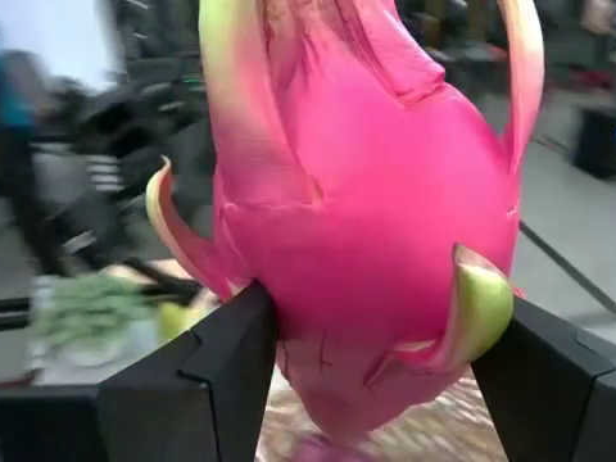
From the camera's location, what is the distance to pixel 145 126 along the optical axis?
1.169 ft

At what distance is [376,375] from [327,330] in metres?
0.02

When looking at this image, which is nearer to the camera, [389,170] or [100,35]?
[389,170]

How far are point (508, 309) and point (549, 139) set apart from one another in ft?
14.66

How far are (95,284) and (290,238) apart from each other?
67.0cm

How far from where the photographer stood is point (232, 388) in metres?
0.07

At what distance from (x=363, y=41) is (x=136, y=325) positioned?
2.233 feet

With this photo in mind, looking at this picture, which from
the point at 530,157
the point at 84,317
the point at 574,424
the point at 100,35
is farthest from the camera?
the point at 530,157

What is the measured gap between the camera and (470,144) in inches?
3.51

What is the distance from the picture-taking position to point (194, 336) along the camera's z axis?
0.07 metres

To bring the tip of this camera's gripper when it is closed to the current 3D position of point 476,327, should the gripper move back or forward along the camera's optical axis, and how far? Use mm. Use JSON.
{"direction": "back", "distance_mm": 31}

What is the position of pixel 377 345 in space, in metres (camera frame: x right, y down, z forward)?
(0.016, 0.027, 0.096)

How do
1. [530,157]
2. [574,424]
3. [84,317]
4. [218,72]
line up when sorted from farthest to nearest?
[530,157]
[84,317]
[218,72]
[574,424]

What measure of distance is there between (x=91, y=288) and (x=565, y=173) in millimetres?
3571

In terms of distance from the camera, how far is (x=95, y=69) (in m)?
2.67

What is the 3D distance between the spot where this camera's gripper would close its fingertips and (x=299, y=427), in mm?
354

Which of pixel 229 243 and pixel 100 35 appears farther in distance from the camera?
pixel 100 35

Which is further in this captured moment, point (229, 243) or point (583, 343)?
point (229, 243)

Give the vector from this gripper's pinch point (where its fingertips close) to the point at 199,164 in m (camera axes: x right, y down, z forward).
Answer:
(-0.101, -0.068, 0.218)

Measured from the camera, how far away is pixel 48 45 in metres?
2.56

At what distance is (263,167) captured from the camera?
0.287ft

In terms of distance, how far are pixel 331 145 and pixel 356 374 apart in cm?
5.6

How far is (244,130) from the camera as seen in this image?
8.6 centimetres

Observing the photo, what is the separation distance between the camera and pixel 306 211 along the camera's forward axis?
3.40 inches

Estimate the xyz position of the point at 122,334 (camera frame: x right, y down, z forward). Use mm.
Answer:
(-283, 158, 662)

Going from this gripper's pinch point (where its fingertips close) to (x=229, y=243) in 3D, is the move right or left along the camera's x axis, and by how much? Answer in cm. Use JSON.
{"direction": "left", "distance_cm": 3.7}

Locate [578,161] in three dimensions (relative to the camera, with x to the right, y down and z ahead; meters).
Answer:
(2.178, -0.564, 3.176)
